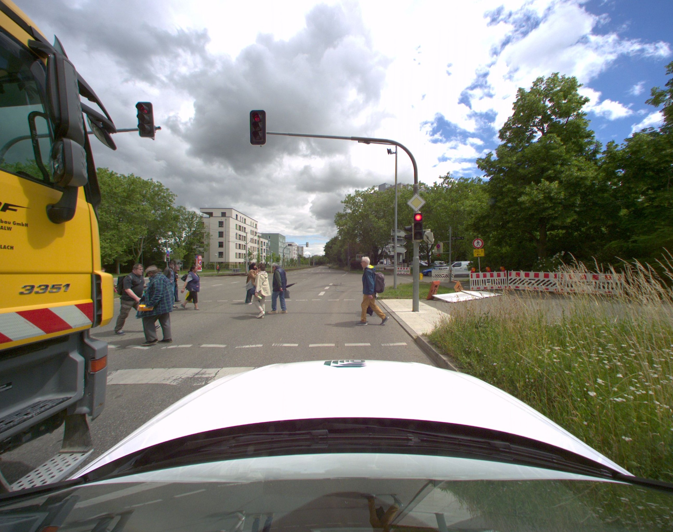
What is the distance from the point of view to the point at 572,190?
45.7 ft

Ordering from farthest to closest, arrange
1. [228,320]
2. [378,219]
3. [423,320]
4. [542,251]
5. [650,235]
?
[378,219], [542,251], [650,235], [228,320], [423,320]

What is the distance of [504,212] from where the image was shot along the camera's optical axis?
1482 centimetres

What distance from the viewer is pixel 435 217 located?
34190 millimetres

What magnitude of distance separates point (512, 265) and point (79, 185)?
67.1 feet

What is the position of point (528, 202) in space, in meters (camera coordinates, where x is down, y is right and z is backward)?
(-2.98, 9.15, -12.31)

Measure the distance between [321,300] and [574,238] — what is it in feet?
50.9

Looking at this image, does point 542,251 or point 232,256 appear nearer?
point 542,251

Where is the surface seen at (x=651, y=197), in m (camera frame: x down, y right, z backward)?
(-3.11, 14.57, -11.85)

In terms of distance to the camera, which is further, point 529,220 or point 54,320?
point 529,220

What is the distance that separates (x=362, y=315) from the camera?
6.61m

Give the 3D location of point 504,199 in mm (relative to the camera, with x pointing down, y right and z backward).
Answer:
(-3689, 9395, -14472)

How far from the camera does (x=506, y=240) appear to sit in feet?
62.7

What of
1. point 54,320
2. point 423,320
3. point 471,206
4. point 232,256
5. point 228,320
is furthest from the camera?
point 232,256

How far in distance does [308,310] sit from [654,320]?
735cm

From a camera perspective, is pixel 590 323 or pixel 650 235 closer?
pixel 590 323

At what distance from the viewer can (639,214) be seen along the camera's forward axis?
12.1 metres

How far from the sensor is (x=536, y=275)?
13.1 m

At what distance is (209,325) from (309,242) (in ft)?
156

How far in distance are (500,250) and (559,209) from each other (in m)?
6.07

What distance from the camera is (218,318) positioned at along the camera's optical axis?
7.43 meters

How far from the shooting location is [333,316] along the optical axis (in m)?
7.57

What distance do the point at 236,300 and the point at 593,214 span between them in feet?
57.4
